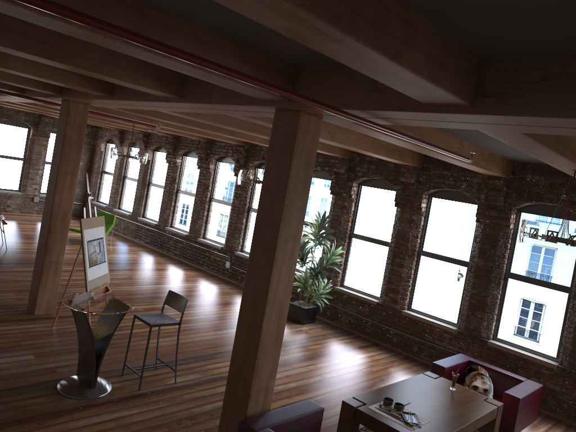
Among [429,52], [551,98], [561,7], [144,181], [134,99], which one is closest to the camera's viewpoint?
[561,7]

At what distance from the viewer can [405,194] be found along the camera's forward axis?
338 inches

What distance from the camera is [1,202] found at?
49.3 feet

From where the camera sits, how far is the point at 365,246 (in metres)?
9.29

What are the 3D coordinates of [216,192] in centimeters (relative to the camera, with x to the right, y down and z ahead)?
(-178, -1, 1244)

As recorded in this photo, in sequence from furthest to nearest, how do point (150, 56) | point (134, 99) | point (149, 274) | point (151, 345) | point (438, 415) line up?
1. point (149, 274)
2. point (151, 345)
3. point (134, 99)
4. point (438, 415)
5. point (150, 56)

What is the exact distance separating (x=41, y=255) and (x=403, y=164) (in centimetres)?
576

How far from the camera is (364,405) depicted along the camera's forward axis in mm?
4703

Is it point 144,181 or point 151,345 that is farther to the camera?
point 144,181

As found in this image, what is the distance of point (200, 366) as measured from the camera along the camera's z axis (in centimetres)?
632

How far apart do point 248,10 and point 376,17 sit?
56cm

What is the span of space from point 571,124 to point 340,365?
5468mm

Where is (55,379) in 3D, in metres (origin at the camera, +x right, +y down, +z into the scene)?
(-2.47, 1.98, 5.28)

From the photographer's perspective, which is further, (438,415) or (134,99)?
(134,99)

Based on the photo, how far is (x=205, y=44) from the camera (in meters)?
3.23

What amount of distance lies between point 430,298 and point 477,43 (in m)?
6.44

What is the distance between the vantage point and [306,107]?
12.3 feet

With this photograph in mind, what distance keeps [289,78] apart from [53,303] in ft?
17.8

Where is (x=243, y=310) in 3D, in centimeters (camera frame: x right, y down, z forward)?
(-37, 98, 417)

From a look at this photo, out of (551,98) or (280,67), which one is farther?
(280,67)

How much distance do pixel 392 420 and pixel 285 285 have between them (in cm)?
164

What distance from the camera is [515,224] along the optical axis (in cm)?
750

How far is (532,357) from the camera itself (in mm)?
7005
